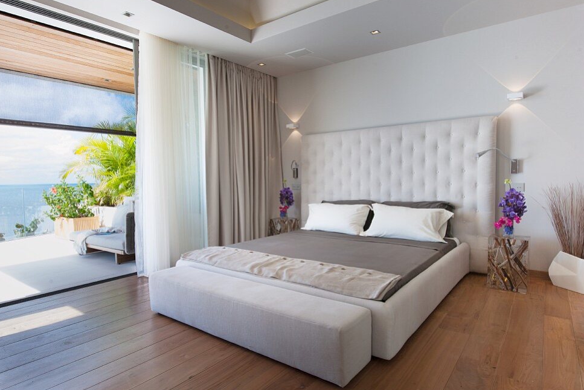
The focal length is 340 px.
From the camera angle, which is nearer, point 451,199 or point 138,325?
point 138,325

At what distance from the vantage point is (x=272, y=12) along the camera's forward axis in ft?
11.8

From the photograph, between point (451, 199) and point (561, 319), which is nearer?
point (561, 319)

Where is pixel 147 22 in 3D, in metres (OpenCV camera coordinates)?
(-1.33, -1.60, 3.17)

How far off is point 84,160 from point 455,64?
6.46m

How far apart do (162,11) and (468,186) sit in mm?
3314

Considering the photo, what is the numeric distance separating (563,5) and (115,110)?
6.24 meters

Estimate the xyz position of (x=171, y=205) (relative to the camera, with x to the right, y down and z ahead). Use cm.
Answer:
(-131, 11, 371)

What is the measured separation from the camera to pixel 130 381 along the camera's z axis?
1.76 meters

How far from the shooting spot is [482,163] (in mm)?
3304

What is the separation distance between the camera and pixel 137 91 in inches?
141

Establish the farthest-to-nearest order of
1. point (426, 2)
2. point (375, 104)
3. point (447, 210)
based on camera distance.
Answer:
point (375, 104) > point (447, 210) > point (426, 2)

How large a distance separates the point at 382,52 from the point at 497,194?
2.05 meters

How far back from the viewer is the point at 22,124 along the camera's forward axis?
452cm

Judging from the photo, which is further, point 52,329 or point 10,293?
point 10,293

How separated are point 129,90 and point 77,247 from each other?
8.78ft

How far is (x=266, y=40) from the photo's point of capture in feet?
11.9

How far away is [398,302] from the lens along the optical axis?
1.91m

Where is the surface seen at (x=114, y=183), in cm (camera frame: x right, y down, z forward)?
(-318, -20, 615)

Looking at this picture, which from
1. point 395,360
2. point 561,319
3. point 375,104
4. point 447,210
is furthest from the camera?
point 375,104

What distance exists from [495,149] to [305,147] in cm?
226

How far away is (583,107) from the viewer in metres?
2.93

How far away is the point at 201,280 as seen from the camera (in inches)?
94.2
